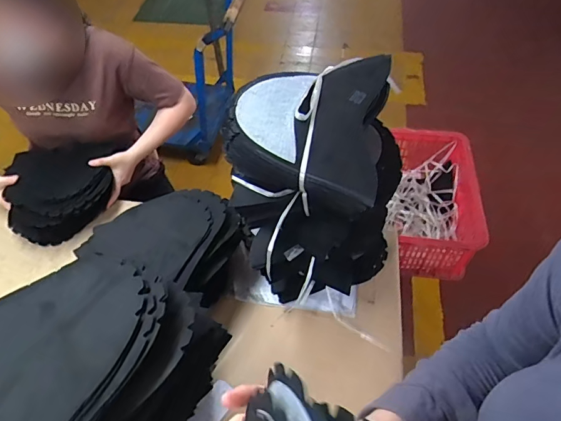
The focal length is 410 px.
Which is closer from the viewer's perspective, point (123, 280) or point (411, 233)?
point (123, 280)

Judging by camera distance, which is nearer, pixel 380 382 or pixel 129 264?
pixel 129 264

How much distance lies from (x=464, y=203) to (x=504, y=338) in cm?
86.1

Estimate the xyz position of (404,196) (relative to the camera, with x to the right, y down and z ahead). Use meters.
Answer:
(0.372, -0.042, 1.220)

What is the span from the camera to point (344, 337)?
813 millimetres

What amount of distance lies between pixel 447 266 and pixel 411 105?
1.578 metres

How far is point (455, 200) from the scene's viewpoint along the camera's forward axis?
118.3 cm

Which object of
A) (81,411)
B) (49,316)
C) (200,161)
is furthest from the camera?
(200,161)

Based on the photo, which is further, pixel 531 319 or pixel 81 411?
pixel 81 411

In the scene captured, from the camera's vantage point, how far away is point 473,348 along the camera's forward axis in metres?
0.430

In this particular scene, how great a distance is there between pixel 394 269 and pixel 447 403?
0.536 metres

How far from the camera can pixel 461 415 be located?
377 millimetres

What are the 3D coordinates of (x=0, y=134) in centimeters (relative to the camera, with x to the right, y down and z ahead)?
(-103.3, -28.1, 150.0)

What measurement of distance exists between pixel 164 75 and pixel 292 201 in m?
0.619

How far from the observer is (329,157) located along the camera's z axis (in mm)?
517

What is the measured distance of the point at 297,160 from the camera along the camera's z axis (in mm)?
526

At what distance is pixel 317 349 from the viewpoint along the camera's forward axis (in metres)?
0.826

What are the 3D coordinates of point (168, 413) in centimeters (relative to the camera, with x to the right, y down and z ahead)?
(-14.9, 26.8, 53.7)

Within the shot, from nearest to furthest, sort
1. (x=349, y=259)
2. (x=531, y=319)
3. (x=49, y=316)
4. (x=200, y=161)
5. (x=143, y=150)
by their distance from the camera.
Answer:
(x=531, y=319), (x=49, y=316), (x=349, y=259), (x=143, y=150), (x=200, y=161)

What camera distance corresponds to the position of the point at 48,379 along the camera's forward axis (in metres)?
0.423

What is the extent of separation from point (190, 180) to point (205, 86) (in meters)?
0.492

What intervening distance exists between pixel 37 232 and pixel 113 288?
0.545m

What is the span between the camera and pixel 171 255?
741mm
